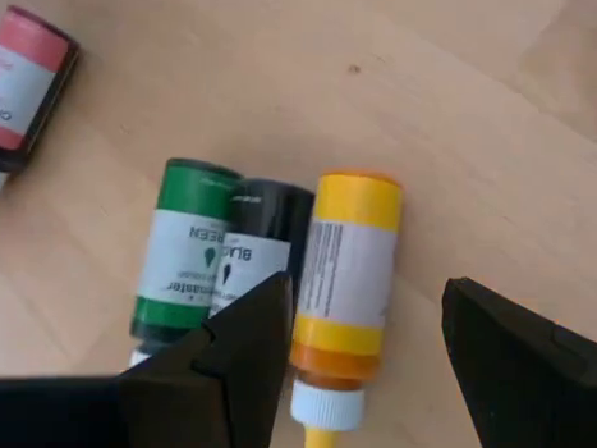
Which is farther from the spot the photo was taken from, the surface at (203, 151) or the surface at (207, 332)? Reply in plain English. -> Checking the surface at (203, 151) against the surface at (207, 332), the farther from the camera turns out to be the surface at (203, 151).
distance from camera to the surface at (327, 36)? Reply in plain English. -> In camera coordinates, the surface at (327, 36) has a depth of 202 mm.
Who's closer to the camera, the surface at (235, 74) or the surface at (193, 310)? Reply in plain English. -> Looking at the surface at (235, 74) and the surface at (193, 310), what sits nearer the lens is the surface at (193, 310).
How far does the surface at (578, 141) lie from the point of view of this shot? Reply in plain English. -> The surface at (578, 141) is at a depth of 161 mm.
How far is the surface at (193, 310) located from the surface at (207, 332)? Reply in plain English. -> The Euclidean distance from the surface at (193, 310) to the surface at (207, 332) measures 104 mm.
What distance is the surface at (425, 145) from the camera at? Reply in plain English. -> In camera coordinates, the surface at (425, 145) has a depth of 181 mm.
